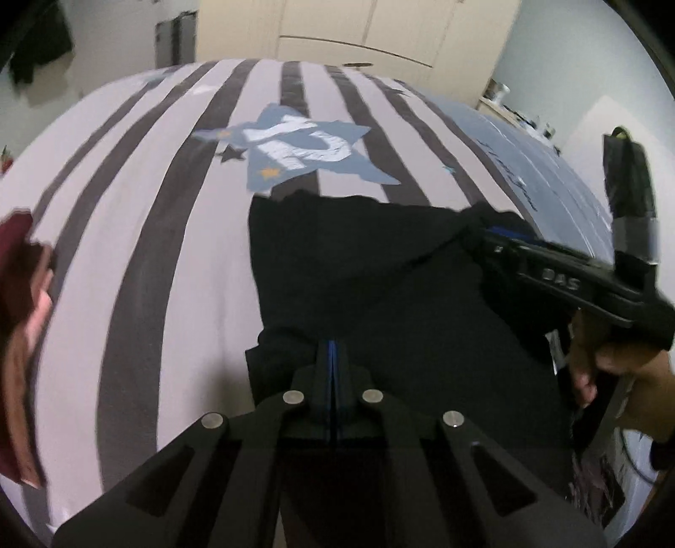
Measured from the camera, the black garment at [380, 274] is 16.1cm away.
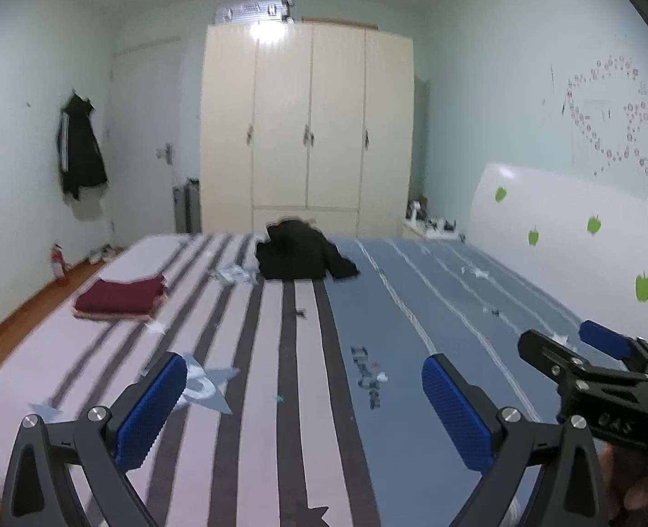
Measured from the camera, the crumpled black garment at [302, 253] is 100.0cm away.
